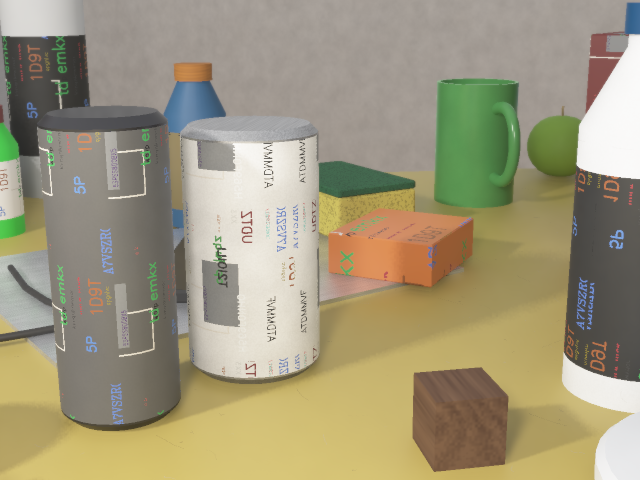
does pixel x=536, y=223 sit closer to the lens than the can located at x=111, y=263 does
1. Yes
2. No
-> 2
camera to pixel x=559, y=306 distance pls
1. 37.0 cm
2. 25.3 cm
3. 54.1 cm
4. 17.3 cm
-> 3
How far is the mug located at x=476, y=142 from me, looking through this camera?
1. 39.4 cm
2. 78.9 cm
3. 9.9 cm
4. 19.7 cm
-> 2
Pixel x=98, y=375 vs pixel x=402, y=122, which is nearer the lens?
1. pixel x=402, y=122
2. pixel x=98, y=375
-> 2
